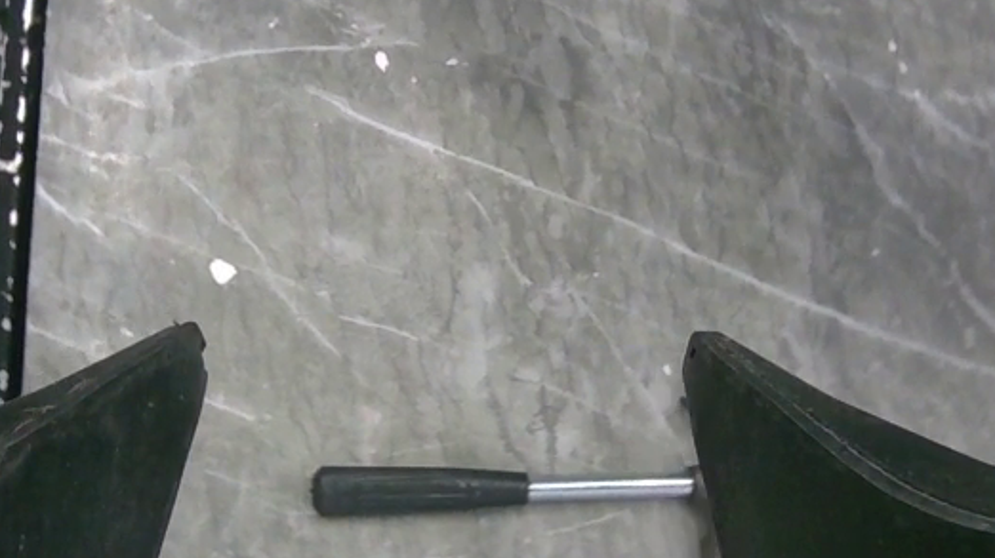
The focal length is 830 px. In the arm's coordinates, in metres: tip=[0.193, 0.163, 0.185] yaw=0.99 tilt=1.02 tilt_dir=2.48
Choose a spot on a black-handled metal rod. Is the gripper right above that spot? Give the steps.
Black-handled metal rod: at (448, 488)
Spot straight below the gripper: (406, 361)
Gap right in the picture: about 0.015 m
Gap up in the picture: about -0.047 m
Picture right, in the arm's axes = (cos(yaw), sin(yaw)) = (cos(0.99), sin(0.99)) = (0.549, 0.836)
Picture up, in the arm's axes = (-sin(yaw), cos(yaw)) = (-0.836, 0.549)
Move = gap right * picture right + gap up * picture up = 0.015 * (0.549, 0.836) + (-0.047) * (-0.836, 0.549) = (0.048, -0.013) m
Goal = tip + move = (0.193, 0.163) + (0.048, -0.013) = (0.241, 0.150) m
Distance to move = sqrt(0.048^2 + (-0.013)^2) = 0.050 m
Lined up (within 0.02 m)? 0.050 >= 0.02, so no
